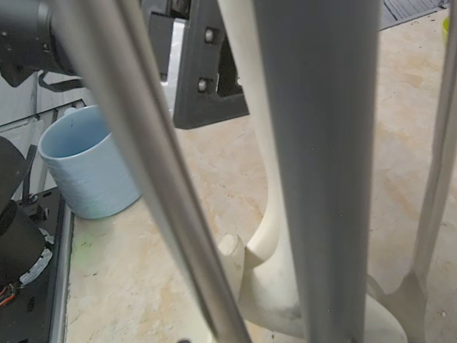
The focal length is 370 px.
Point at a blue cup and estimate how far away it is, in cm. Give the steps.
Position in the image: (94, 198)
Edges: (61, 116), (111, 215)
Apparent size = sqrt((111 - 61)**2 + (215 - 116)**2) = 111 px
True size ~ 12.0 cm
Distance from the camera = focal length * true size / apparent size = 370 * 12.0 / 111 = 40.0 cm
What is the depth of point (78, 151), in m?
0.429
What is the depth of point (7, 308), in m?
0.334
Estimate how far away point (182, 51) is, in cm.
16.8
